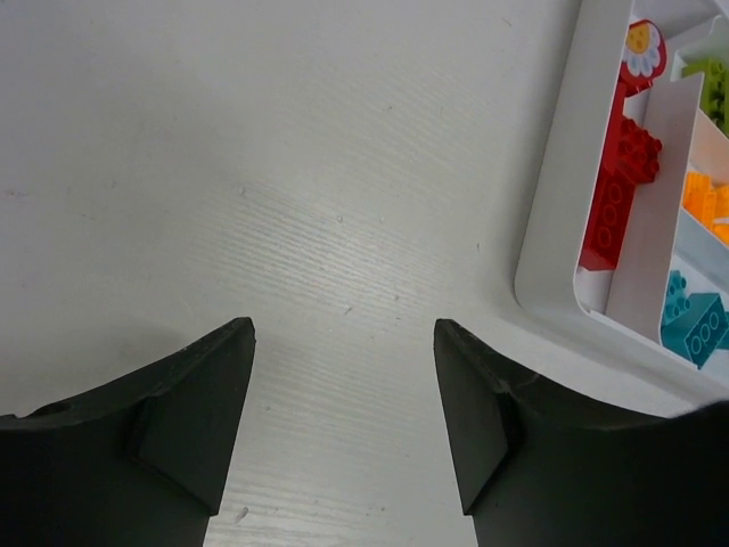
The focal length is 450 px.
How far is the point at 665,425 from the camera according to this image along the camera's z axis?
0.137ft

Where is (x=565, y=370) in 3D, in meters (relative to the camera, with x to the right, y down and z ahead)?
(0.130, 0.060, 0.291)

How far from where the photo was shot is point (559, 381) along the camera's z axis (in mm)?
288

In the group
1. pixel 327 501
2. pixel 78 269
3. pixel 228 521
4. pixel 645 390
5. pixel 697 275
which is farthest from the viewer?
pixel 697 275

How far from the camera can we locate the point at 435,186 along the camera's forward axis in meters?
0.25

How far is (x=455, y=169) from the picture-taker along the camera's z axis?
0.833ft

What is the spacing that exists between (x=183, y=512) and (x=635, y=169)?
12.93 inches

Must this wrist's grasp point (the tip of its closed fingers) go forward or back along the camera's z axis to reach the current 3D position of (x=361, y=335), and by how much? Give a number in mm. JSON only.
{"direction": "forward", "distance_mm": 72}

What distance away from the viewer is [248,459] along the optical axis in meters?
0.19

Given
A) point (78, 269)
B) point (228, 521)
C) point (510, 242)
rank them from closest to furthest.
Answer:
point (78, 269)
point (228, 521)
point (510, 242)

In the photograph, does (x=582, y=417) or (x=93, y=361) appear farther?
(x=93, y=361)

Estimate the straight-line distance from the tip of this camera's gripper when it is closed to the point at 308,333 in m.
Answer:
0.06

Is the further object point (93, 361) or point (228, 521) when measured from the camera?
point (228, 521)

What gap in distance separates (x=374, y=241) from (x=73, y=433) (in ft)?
0.59

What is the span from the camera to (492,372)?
0.10 m

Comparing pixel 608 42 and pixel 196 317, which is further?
pixel 608 42

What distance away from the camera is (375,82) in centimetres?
23.2

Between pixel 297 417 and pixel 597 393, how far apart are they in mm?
217

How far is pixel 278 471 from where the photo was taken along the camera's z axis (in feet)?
0.65

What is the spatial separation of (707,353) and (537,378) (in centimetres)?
31.8

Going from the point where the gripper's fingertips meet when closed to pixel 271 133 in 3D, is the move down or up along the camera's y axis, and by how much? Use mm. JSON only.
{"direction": "up", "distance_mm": 83}

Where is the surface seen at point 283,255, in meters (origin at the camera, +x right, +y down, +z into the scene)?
(-0.038, -0.011, 0.204)

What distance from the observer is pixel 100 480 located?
0.206 feet

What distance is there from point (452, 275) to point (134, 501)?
0.660ft

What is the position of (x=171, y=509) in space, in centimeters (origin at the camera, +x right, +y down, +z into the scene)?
(-3.8, 4.5, 8.6)

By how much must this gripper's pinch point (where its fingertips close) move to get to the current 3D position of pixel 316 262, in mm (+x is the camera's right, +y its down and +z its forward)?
(-18, -24, 62)

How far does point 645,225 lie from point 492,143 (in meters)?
0.13
